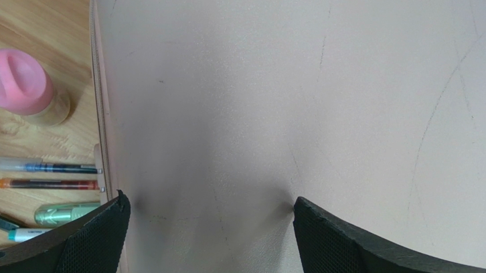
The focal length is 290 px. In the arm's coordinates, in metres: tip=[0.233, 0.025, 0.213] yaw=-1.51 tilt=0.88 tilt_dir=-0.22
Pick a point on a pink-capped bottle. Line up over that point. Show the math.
Pink-capped bottle: at (15, 84)
Spot straight below the gripper: (210, 198)
Gap right in the image ~ -0.108 m
Gap up in the image ~ 0.067 m
Image right, in the arm's axes = (cos(yaw), sin(yaw)) = (cos(-1.51), sin(-1.51)) = (0.061, -0.998)
Image up, in the arm's axes = (-sin(yaw), cos(yaw)) = (0.998, 0.061)
Move = gap right * image right + gap up * image up = -0.108 * (0.061, -0.998) + 0.067 * (0.998, 0.061) = (0.060, 0.112) m
New position = tip + move = (0.233, 0.025) + (0.060, 0.112) = (0.293, 0.137) m
Distance to move = sqrt(0.060**2 + 0.112**2) = 0.127 m
Lined up before moving (within 0.02 m)? 0.127 >= 0.02, so no
